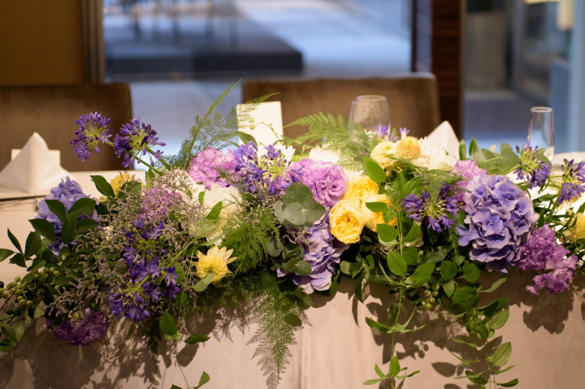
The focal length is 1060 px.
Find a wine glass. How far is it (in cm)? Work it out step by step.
Location: (542, 130)
Opposite edges: (539, 106), (548, 158)
Size in the image = √((548 - 539)² + (158 - 106)²) = 53 px
Physical size ≈ 11.2 cm
Distance = focal length · physical size / size in the image = 1060 · 11.2 / 53 = 224.0 cm
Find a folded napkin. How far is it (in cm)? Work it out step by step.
Location: (445, 138)
Opposite edges: (436, 127), (458, 155)
Size in the image = √((458 - 436)² + (155 - 127)²) = 36 px
Physical size ≈ 8.2 cm
Distance = focal length · physical size / size in the image = 1060 · 8.2 / 36 = 241.4 cm
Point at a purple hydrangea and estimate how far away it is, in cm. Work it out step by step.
Location: (496, 220)
Opposite edges: (495, 269), (496, 175)
Size in the image = √((496 - 495)² + (269 - 175)²) = 94 px
Physical size ≈ 15.0 cm
Distance = focal length · physical size / size in the image = 1060 · 15.0 / 94 = 169.1 cm
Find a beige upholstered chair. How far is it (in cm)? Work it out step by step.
Location: (343, 91)
Opposite edges: (242, 92), (437, 102)
Size in the image = √((437 - 242)² + (102 - 92)²) = 195 px
Physical size ≈ 57.0 cm
Distance = focal length · physical size / size in the image = 1060 · 57.0 / 195 = 309.8 cm
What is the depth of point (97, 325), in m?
1.713
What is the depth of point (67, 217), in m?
1.718
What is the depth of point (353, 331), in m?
1.776
